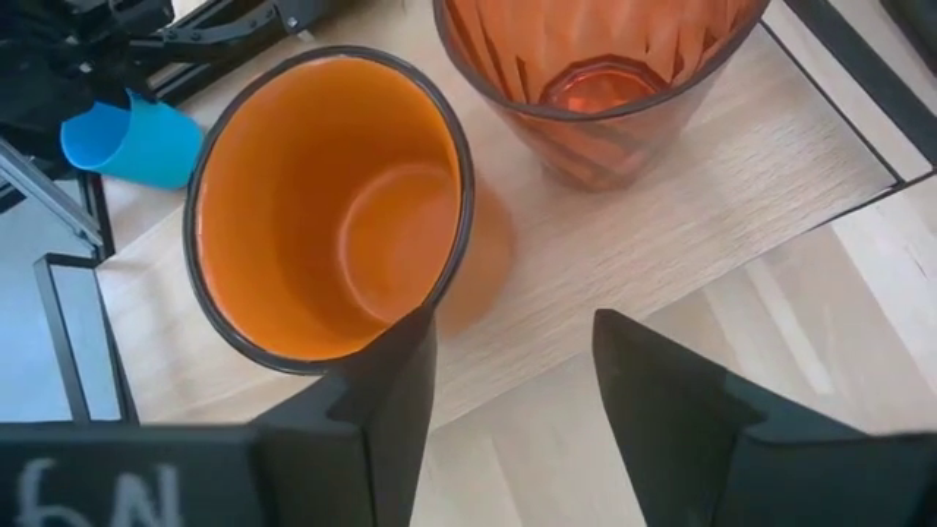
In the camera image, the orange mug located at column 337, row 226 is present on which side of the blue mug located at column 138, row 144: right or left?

Right

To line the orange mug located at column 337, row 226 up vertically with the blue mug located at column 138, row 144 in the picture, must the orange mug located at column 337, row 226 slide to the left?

Yes

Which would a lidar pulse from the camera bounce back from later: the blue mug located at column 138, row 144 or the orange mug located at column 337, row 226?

The blue mug

